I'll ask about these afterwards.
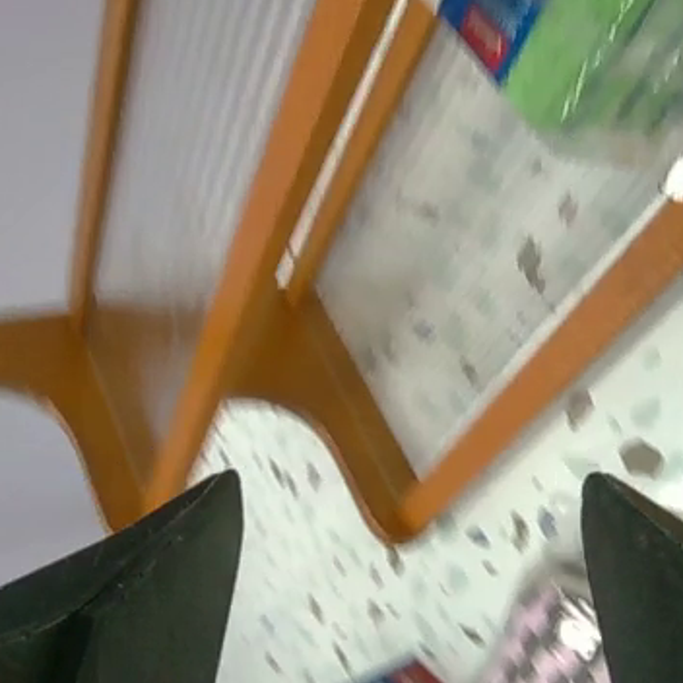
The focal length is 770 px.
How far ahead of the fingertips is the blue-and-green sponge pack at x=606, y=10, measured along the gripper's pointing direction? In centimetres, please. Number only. 13.2
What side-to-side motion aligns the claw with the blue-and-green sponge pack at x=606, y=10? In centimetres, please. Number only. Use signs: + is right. 5.3
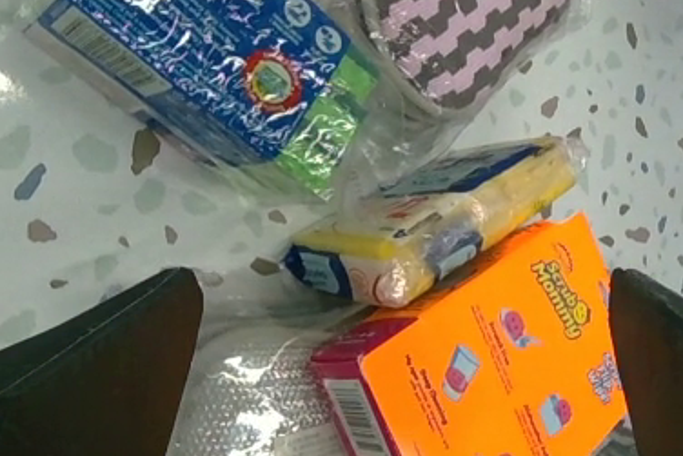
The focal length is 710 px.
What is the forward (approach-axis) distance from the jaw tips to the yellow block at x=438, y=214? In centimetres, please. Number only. 10.8
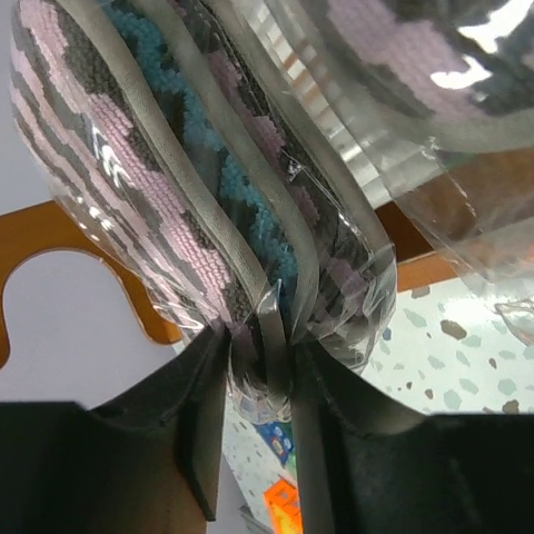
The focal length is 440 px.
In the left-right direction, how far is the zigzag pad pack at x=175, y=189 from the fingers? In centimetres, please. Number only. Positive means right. -2.1
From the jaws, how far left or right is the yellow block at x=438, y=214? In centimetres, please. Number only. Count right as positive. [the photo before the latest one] 0.8
